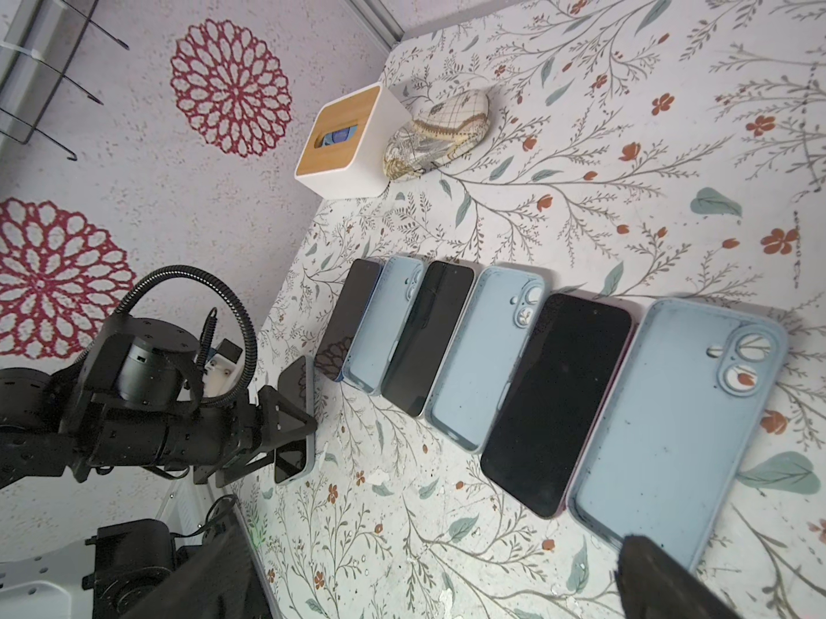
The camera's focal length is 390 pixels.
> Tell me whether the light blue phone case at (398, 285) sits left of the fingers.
Yes.
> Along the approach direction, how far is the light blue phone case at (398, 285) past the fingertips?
Roughly 364 mm.
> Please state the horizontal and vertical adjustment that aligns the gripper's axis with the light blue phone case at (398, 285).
Left by 38 mm, down by 64 mm.
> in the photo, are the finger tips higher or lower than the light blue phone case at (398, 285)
Lower.
